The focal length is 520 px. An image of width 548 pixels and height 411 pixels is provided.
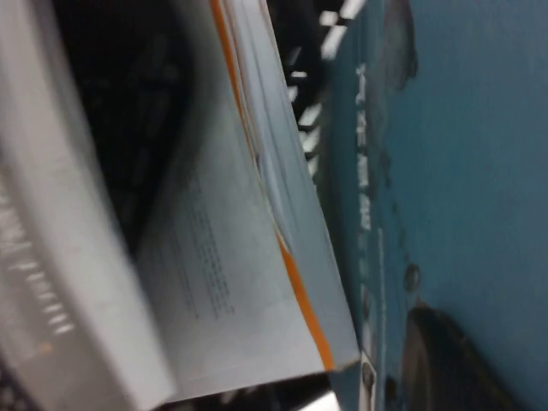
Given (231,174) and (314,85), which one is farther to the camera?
(314,85)

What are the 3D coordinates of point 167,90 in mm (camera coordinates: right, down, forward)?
(-44, -52, 220)

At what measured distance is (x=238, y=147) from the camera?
18.4 centimetres

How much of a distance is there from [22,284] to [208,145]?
8.1 centimetres

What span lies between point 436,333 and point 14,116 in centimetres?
14.5

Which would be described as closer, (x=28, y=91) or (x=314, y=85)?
(x=28, y=91)

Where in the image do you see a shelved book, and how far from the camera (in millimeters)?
[274, 258], 175 millimeters

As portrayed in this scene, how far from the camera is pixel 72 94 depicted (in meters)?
0.185

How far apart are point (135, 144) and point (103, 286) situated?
3.93 inches

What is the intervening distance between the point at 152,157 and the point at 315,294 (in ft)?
0.371

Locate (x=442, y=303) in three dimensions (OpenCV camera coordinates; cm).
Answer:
(3.5, 1.8, 10.5)

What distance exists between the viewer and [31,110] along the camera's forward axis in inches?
6.74

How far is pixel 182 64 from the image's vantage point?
0.209m

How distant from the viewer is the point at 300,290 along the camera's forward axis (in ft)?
0.554

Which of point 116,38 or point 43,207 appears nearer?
point 43,207

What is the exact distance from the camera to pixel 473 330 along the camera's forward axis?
0.299ft

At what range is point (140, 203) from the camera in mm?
256

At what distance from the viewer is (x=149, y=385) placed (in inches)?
6.27

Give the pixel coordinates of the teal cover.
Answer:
[462,171]
